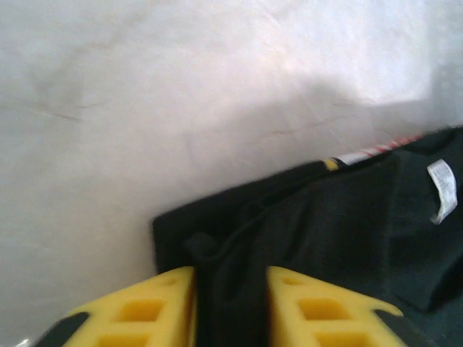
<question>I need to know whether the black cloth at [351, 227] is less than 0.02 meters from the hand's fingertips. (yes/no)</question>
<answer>No.</answer>
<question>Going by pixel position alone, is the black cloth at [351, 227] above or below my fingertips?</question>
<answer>Above.</answer>
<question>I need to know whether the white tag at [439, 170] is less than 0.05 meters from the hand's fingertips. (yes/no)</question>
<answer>No.</answer>
